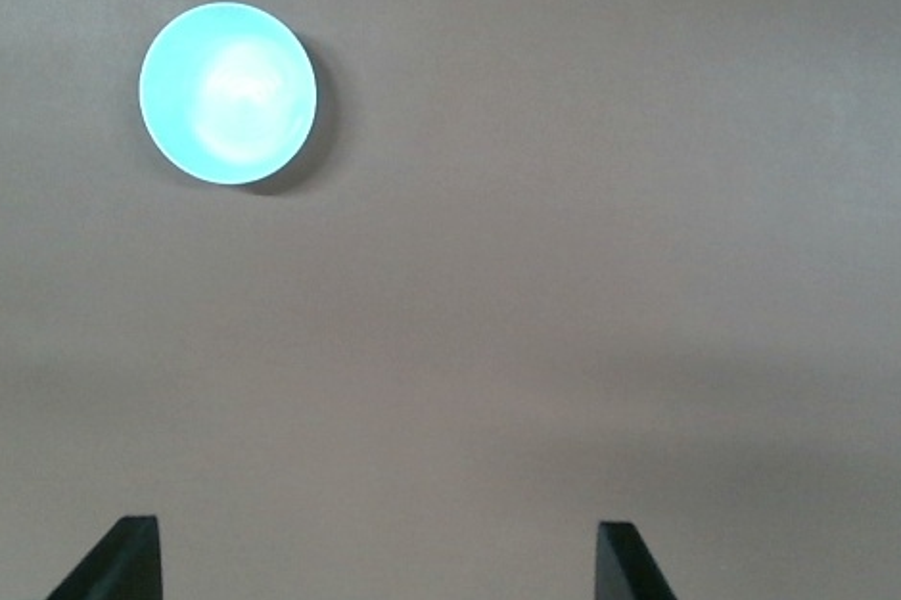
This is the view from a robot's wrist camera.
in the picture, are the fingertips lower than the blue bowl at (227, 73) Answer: yes
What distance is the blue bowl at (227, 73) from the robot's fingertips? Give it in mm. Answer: 440 millimeters
